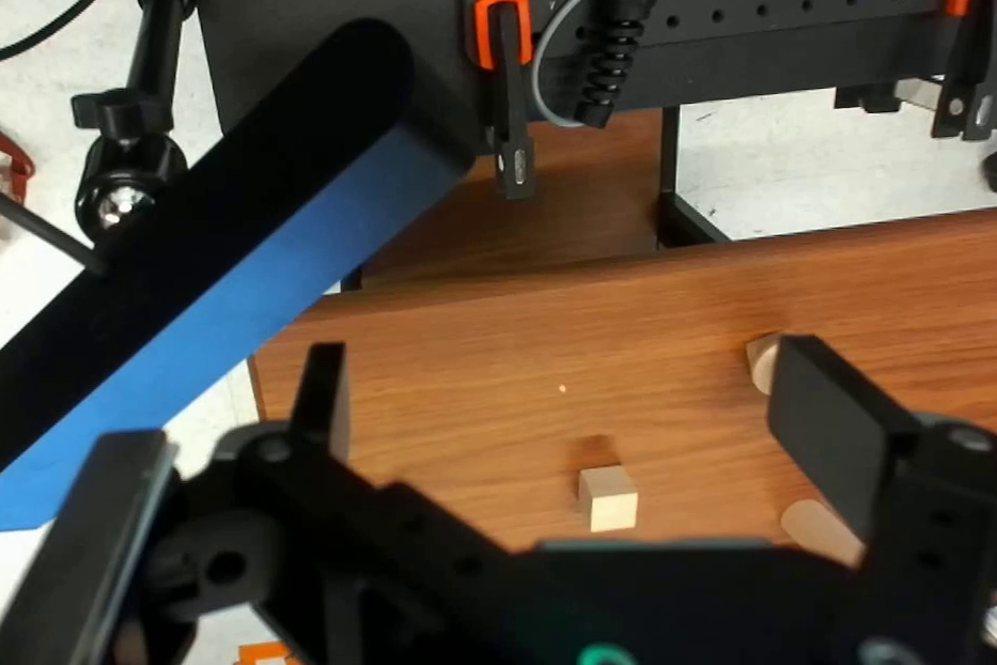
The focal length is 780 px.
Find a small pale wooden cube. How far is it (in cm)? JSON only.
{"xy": [608, 497], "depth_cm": 51.9}
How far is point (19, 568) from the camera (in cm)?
149.1
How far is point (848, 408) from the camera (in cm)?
13.3
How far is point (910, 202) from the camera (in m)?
1.36
